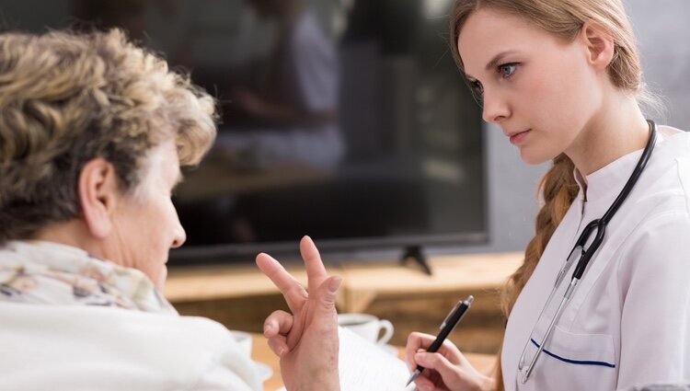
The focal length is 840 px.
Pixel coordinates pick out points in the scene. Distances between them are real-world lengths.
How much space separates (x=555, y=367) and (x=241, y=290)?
1736 millimetres

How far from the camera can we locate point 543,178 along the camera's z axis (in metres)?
1.64

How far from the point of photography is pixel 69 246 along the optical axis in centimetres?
92

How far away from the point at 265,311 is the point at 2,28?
132cm

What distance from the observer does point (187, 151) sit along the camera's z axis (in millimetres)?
1086

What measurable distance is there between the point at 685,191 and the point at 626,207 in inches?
3.9

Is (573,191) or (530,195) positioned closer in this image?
(573,191)

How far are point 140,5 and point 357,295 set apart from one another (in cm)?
123

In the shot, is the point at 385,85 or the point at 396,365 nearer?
the point at 396,365

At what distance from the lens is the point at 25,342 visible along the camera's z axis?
832 millimetres

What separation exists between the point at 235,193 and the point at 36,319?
2147mm

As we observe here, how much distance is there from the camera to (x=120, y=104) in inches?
36.4

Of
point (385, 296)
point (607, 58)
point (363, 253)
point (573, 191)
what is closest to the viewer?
point (607, 58)

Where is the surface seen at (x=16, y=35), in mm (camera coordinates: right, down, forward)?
(-371, -181, 950)

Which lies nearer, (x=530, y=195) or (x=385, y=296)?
(x=385, y=296)

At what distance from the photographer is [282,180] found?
9.90 ft

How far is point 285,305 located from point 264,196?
399 mm

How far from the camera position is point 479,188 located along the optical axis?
318cm

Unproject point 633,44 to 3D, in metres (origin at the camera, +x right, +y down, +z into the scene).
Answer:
(0.47, -0.24, 1.36)

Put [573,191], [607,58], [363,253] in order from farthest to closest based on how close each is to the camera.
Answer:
[363,253] > [573,191] > [607,58]

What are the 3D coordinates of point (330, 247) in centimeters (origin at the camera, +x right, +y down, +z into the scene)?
(-5, 19, 307)

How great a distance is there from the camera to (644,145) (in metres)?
1.32

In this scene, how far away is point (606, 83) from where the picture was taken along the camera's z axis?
1317mm
